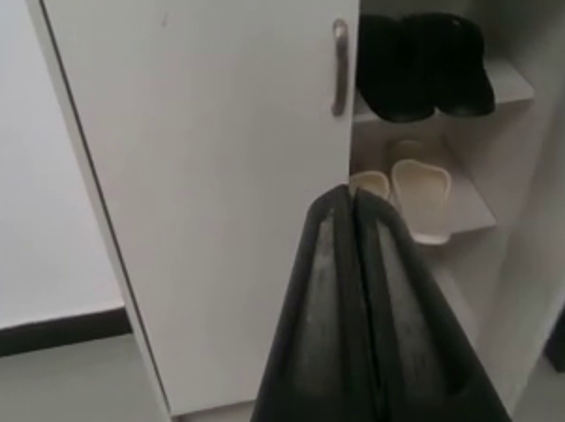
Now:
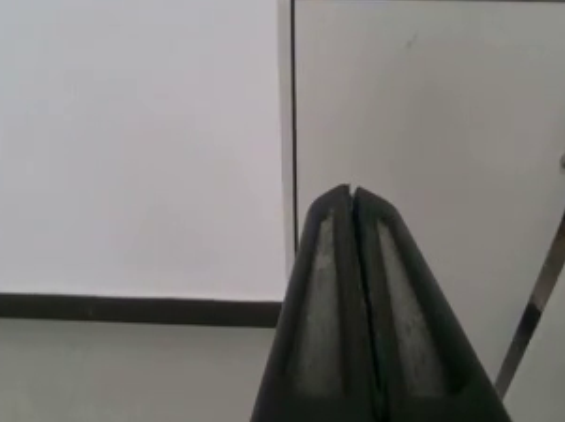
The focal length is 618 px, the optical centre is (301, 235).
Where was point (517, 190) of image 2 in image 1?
[303, 144]
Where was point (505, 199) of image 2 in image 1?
[295, 155]
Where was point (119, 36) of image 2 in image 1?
out of view
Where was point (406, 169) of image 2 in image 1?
[196, 142]
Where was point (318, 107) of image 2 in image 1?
[93, 95]
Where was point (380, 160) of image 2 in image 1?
[168, 137]
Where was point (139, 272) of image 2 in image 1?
out of view
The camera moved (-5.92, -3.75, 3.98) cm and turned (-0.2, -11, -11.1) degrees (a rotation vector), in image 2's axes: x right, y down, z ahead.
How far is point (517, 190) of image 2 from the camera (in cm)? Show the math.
Same point in image 1: (303, 144)
Lens distortion: small
Without the rotation = (303, 144) rotated by (0.2, 11, 11.1) degrees = (441, 154)
Shift in x = 441 − 517 = -76 px
Pixels from centre = 441 − 301 = 140 px
Depth = (focal length × move right − pixels from centre × move ahead) / shift = (618 × (-5.92) − 140 × 3.98) / (-76) = (-3658.56 − 557.2) / (-76) = -4215.76 / (-76) = 55.5 cm
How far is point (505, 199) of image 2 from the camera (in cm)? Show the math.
Same point in image 1: (295, 155)
Lens distortion: small
Without the rotation = (295, 155) rotated by (0.2, 11, 11.1) degrees = (430, 163)
Shift in x = 430 − 505 = -75 px
Pixels from centre = 430 − 301 = 129 px
Depth = (focal length × move right − pixels from centre × move ahead) / shift = (618 × (-5.92) − 129 × 3.98) / (-75) = (-3658.56 − 513.42) / (-75) = -4171.98 / (-75) = 55.6 cm
